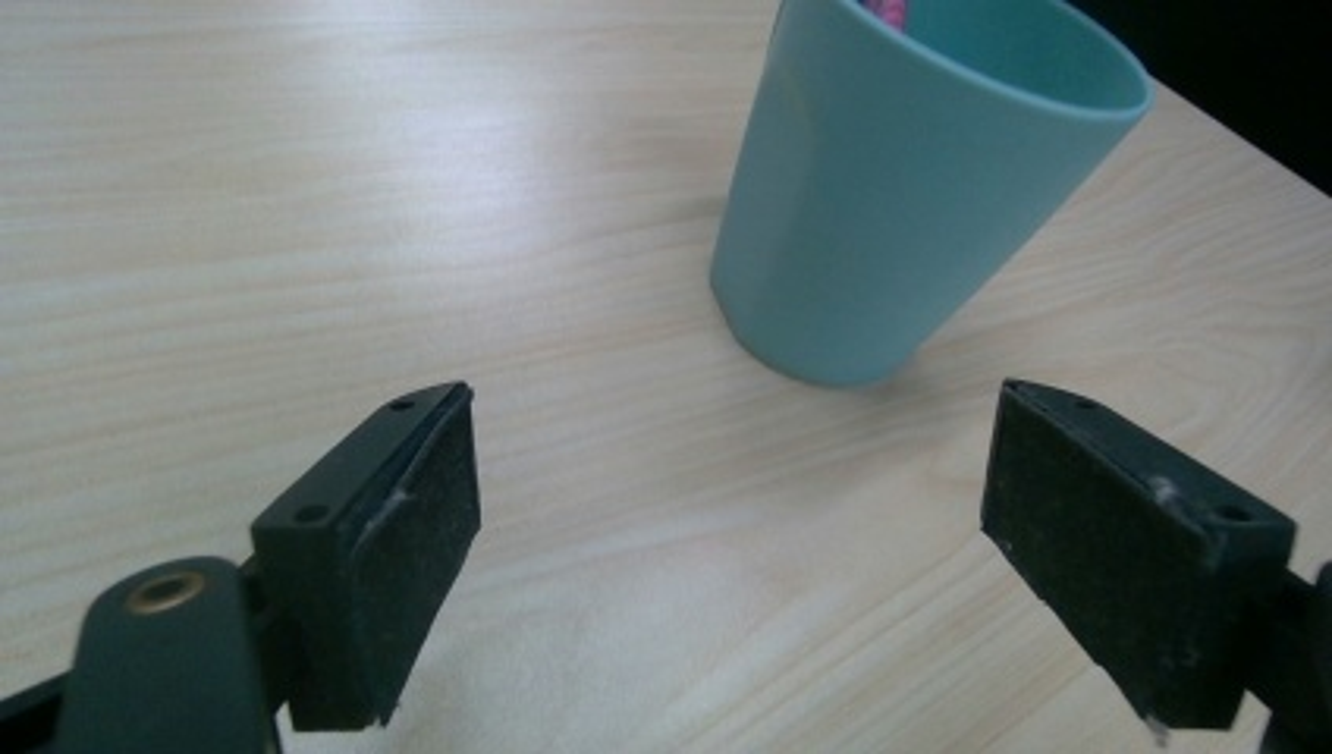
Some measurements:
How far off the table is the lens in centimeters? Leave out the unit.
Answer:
14.8
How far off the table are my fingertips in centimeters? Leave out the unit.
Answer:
6.1
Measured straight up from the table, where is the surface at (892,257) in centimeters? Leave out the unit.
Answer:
5.6
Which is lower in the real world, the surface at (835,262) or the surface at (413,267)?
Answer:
surface at (413,267)
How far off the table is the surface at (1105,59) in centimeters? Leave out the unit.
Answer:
9.7
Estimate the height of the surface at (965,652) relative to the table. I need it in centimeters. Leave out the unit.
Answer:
0.0
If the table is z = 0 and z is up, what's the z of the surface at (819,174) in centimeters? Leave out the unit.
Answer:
6.6
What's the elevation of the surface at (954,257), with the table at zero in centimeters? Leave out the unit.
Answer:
6.1
